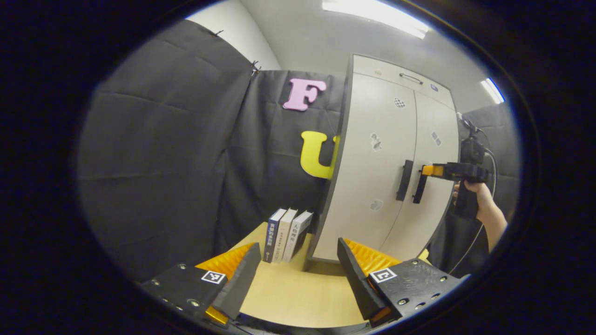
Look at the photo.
* **depth of point (x=257, y=152):** 98.1 centimeters
* **point (x=196, y=98)-point (x=380, y=96) closer to camera:** point (x=380, y=96)
* **point (x=171, y=176) range from camera:** 54.5 centimeters
* **depth at point (x=287, y=108):** 100.8 centimeters
* **more distant of point (x=179, y=107) / point (x=396, y=100):** point (x=179, y=107)
